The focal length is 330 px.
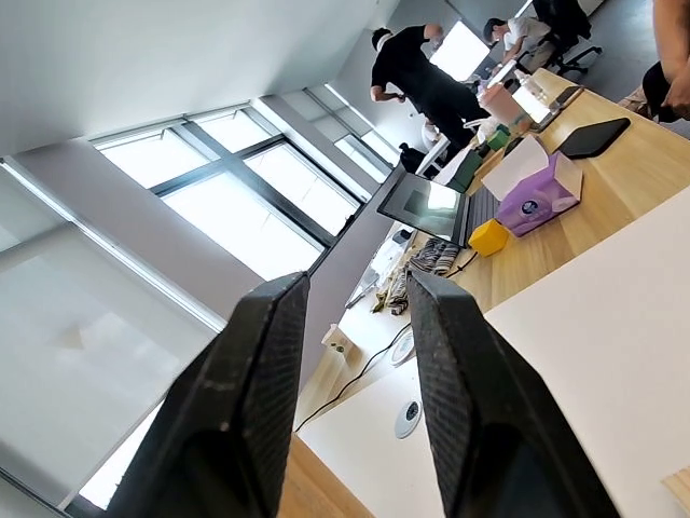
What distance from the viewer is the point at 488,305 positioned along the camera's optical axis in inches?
20.97

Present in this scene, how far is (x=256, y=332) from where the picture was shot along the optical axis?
6.5 centimetres

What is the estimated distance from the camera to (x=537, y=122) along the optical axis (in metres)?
1.012

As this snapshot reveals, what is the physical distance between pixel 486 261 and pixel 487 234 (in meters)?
0.053

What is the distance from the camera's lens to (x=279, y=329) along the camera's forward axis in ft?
0.234

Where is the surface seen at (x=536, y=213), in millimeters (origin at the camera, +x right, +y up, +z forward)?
(313, 95, 557)

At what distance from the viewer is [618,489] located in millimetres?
210

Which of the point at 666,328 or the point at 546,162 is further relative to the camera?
the point at 546,162

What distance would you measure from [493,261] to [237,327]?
631mm

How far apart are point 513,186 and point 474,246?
0.431 feet

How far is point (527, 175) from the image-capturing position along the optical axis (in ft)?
1.907

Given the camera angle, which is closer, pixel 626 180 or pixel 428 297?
pixel 428 297

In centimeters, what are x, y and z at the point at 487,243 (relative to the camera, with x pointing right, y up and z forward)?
(26.8, 5.1, 64.8)

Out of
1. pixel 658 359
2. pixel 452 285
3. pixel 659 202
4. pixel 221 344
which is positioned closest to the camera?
pixel 221 344

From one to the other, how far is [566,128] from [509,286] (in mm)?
539

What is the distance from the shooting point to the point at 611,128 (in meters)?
0.571

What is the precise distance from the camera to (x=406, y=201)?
3.213 feet

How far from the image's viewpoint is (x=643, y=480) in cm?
20.2

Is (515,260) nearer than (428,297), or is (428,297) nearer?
(428,297)

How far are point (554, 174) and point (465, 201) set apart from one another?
20.87 inches

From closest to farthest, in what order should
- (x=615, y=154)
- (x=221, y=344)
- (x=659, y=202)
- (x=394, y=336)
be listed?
(x=221, y=344) < (x=659, y=202) < (x=615, y=154) < (x=394, y=336)

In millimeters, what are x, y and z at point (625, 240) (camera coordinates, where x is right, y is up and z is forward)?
(294, 31, 352)
